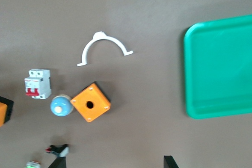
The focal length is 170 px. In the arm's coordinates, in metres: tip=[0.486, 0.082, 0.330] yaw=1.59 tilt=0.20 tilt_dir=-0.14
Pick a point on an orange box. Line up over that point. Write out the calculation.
Orange box: pixel (91, 103)
Spot straight below the gripper: (124, 84)
Error right in the picture ≈ -0.088 m
Error up in the picture ≈ -0.038 m
Picture right, in the arm's axes = (cos(yaw), sin(yaw)) = (cos(1.59), sin(1.59)) = (-0.019, 1.000)
Picture up, in the arm's axes = (-sin(yaw), cos(yaw)) = (-1.000, -0.019)
Move = error right × picture right + error up × picture up = -0.088 × (-0.019, 1.000) + (-0.038) × (-1.000, -0.019) = (0.040, -0.087) m
Target = tip + move = (0.486, 0.082) + (0.040, -0.087) = (0.526, -0.005) m
Distance to move = √(0.040² + (-0.087)²) = 0.096 m
Lined up before the move (within 0.02 m)? 0.096 ≥ 0.02, so no
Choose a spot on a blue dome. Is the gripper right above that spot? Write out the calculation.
Blue dome: pixel (60, 105)
Spot straight below the gripper: (124, 84)
Error right in the picture ≈ -0.179 m
Error up in the picture ≈ -0.048 m
Picture right, in the arm's axes = (cos(yaw), sin(yaw)) = (cos(1.59), sin(1.59)) = (-0.019, 1.000)
Picture up, in the arm's axes = (-sin(yaw), cos(yaw)) = (-1.000, -0.019)
Move = error right × picture right + error up × picture up = -0.179 × (-0.019, 1.000) + (-0.048) × (-1.000, -0.019) = (0.051, -0.178) m
Target = tip + move = (0.486, 0.082) + (0.051, -0.178) = (0.537, -0.096) m
Distance to move = √(0.051² + (-0.178)²) = 0.185 m
Lined up (within 0.02 m)? 0.185 ≥ 0.02, so no
